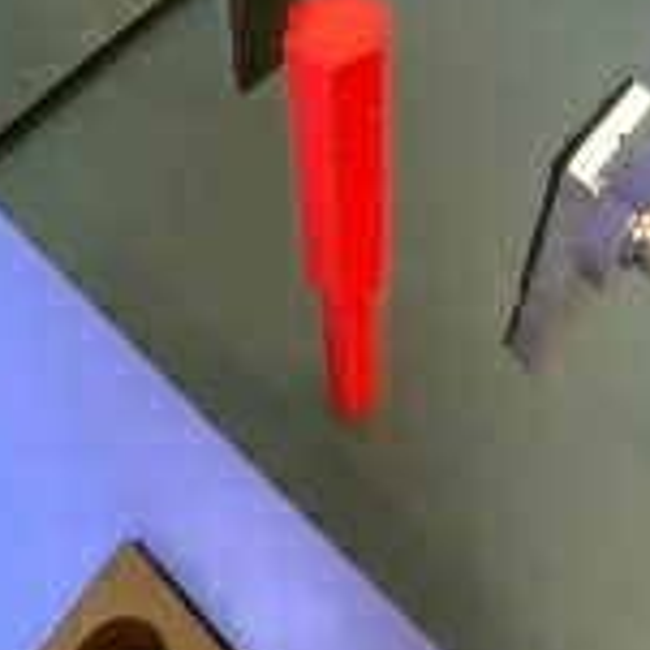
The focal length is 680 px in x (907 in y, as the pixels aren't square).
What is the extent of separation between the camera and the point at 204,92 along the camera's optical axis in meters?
0.288

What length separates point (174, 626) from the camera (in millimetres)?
118

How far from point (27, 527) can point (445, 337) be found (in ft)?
0.433

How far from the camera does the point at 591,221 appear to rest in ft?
0.349

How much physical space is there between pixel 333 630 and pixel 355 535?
2.59 inches

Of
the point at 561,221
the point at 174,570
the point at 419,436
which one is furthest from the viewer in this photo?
the point at 419,436

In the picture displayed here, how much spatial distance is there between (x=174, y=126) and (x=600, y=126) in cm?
20.6

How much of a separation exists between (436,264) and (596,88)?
0.101 metres

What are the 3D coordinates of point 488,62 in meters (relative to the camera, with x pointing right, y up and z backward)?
(0.070, 0.085, -0.286)

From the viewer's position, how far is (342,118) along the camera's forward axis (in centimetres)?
13.7

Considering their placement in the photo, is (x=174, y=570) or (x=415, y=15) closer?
(x=174, y=570)

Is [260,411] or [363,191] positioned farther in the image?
[260,411]

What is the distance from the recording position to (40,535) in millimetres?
138

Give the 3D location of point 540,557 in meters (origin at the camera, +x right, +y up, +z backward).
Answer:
(0.059, -0.048, -0.185)

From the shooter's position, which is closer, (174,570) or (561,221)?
(561,221)

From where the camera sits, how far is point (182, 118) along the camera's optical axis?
0.923 feet

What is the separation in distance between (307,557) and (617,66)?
0.226 meters

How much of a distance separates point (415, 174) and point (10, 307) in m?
0.149

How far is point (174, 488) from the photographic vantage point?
0.141 meters

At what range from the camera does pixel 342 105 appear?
0.443 feet

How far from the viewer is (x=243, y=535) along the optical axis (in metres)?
0.136

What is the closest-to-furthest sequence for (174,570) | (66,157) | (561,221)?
(561,221) < (174,570) < (66,157)

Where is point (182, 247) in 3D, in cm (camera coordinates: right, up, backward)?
(-5.2, 2.1, -24.7)
